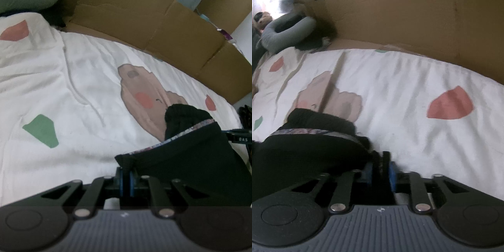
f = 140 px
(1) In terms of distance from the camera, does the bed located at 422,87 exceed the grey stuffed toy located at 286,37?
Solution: No
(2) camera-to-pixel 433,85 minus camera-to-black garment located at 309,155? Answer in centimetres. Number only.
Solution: 9.9
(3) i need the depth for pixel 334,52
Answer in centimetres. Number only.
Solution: 37.7
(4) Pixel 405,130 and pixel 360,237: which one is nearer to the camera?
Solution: pixel 360,237
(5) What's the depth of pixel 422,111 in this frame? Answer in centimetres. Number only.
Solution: 19.5
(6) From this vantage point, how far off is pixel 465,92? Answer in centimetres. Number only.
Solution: 19.2
